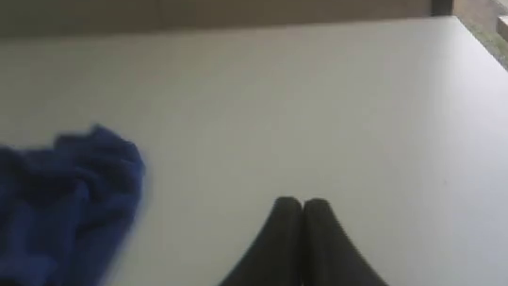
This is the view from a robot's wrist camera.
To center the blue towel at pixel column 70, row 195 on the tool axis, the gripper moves 0.182 metres to the left and 0.123 metres down.
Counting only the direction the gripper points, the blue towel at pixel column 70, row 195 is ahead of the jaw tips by 0.230 metres.
